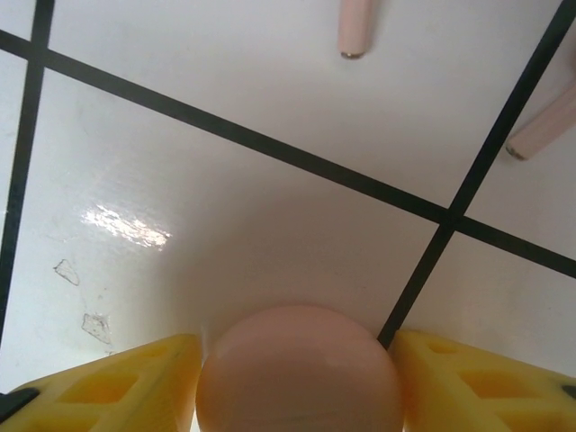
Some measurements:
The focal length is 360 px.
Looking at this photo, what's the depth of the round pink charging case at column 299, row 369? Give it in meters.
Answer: The round pink charging case at column 299, row 369 is at a depth of 0.074 m.
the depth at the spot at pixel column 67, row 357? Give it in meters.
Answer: The camera is separated from the spot at pixel column 67, row 357 by 0.101 m.
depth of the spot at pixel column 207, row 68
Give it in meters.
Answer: From the lens, the spot at pixel column 207, row 68 is about 0.076 m away.
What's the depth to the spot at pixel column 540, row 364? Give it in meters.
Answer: The z-distance from the camera to the spot at pixel column 540, row 364 is 0.091 m.
